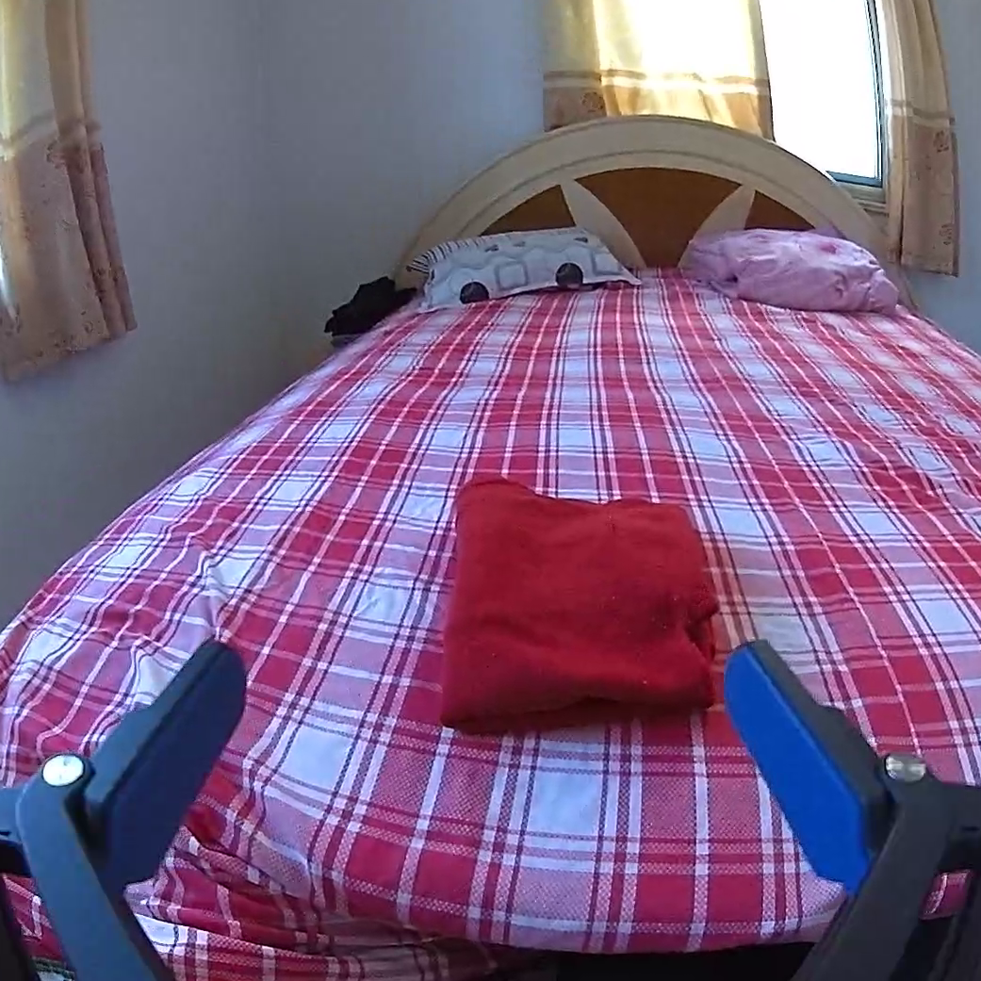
How broad is the red folded cloth at <580, 612>? Say it as you would aloud.
One hundred ninety-four millimetres

As seen in the photo, which lies farther from the camera: the checked bed at <829, 441> or the red folded cloth at <580, 612>?
The checked bed

